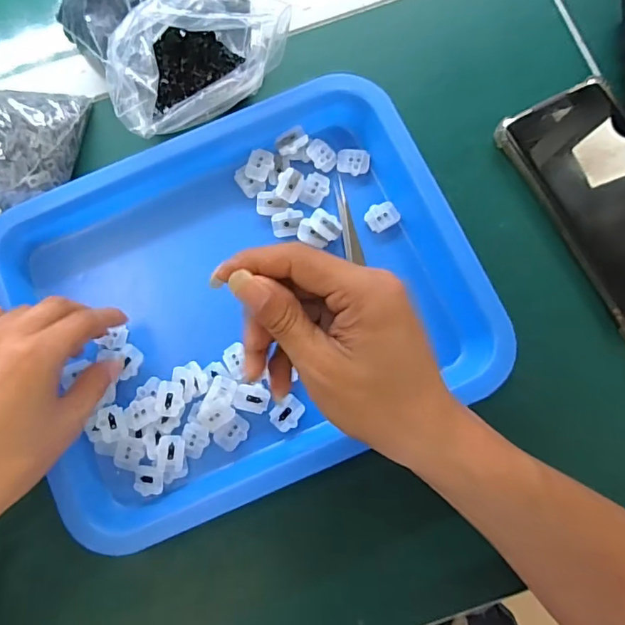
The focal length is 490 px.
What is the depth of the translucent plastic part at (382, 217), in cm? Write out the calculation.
Edge pixels: (366, 224), (396, 207)
Real size: about 2.3 cm
Size in pixels = sqrt((396 - 366)^2 + (224 - 207)^2) = 34 px
Depth = focal length * real size / size in pixels = 490 * 2.3 / 34 = 33.1 cm
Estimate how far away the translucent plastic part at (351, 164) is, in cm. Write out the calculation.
Edge pixels: (336, 162), (370, 162)
Real size: about 2.3 cm
Size in pixels = 370 - 336 = 34 px
Depth = focal length * real size / size in pixels = 490 * 2.3 / 34 = 33.1 cm
